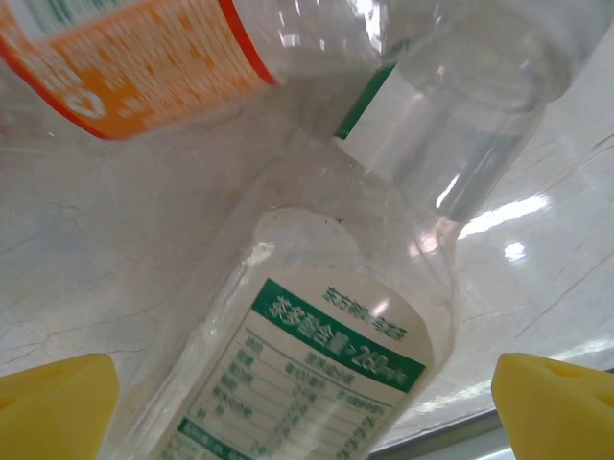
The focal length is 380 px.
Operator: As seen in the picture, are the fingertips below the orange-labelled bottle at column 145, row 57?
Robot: Yes.
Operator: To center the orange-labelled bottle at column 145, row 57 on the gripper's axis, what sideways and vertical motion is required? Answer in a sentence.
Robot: Pointing the fingers straight at the orange-labelled bottle at column 145, row 57 calls for a shift of 27 mm left and 71 mm up.
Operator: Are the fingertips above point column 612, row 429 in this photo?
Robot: Yes.
